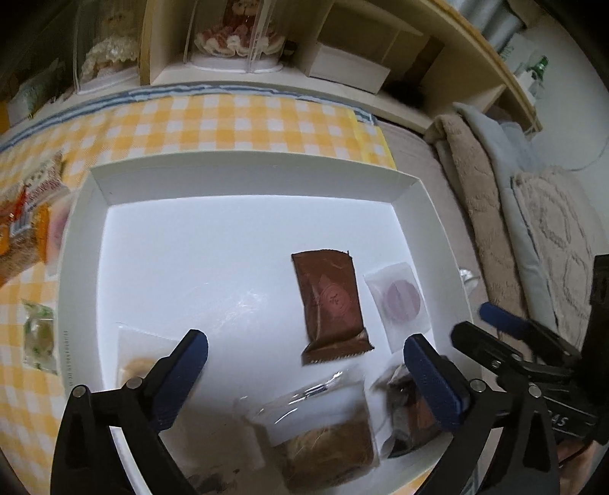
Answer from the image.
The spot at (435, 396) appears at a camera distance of 73 millimeters.
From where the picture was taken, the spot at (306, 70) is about 312 millimeters away.
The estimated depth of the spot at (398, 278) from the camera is 214 millimeters.
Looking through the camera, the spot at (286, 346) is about 160 millimeters away.
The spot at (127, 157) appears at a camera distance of 160 millimeters.
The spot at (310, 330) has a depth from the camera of 165 millimeters.
